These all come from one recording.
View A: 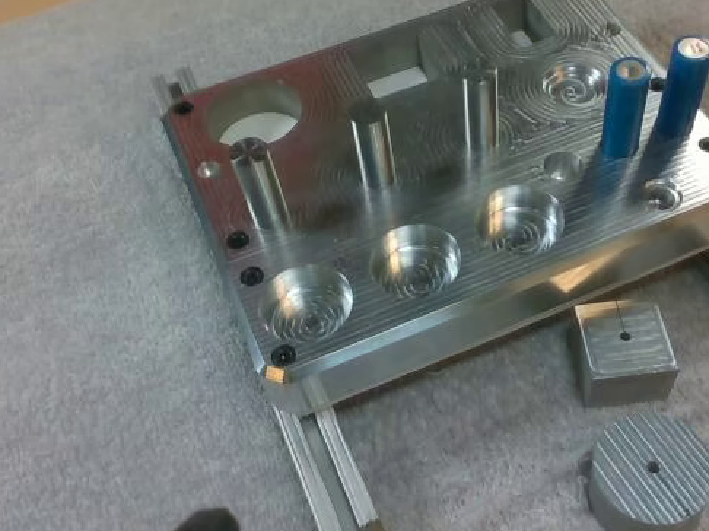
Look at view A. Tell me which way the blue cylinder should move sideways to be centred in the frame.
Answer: left
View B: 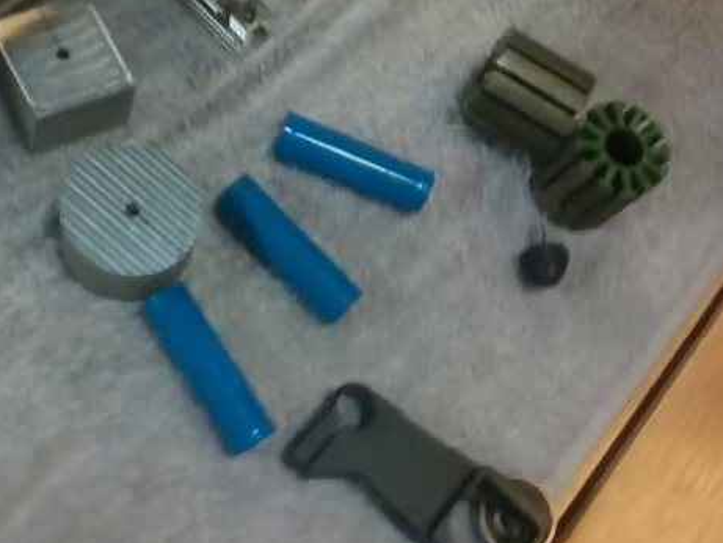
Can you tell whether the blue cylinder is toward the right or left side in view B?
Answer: left
